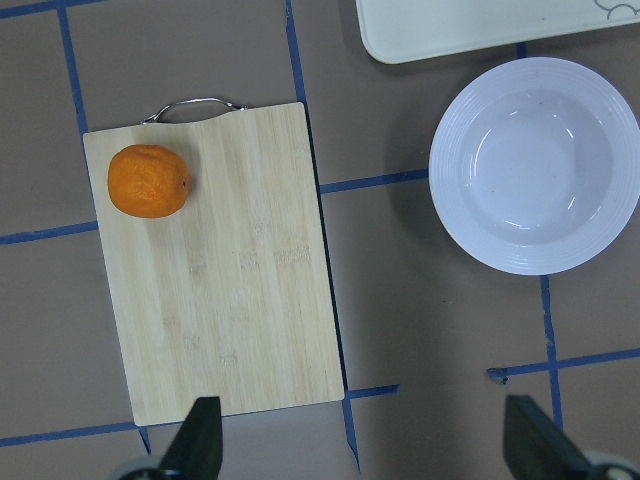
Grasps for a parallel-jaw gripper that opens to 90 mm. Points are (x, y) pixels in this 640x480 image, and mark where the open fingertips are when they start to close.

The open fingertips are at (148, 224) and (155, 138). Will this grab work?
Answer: Yes

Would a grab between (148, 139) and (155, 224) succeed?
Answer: Yes

